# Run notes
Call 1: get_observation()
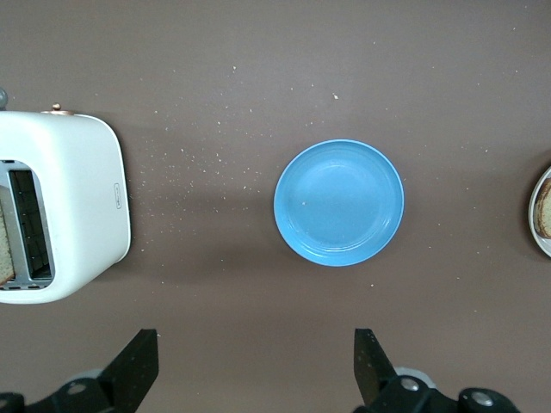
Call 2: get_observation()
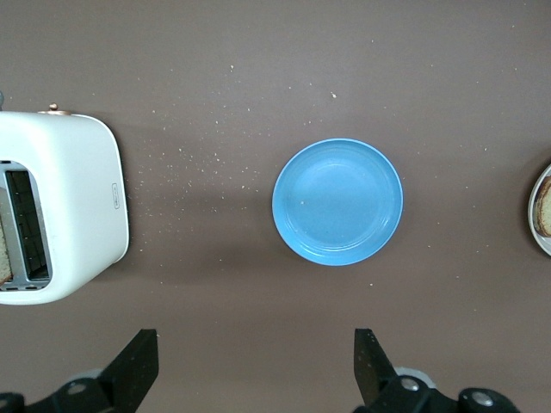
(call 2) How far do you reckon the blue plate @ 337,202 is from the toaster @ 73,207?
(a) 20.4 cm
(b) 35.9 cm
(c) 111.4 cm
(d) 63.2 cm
b
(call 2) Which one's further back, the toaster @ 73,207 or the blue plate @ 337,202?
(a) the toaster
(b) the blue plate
b
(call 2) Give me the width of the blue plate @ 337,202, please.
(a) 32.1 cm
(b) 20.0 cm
b
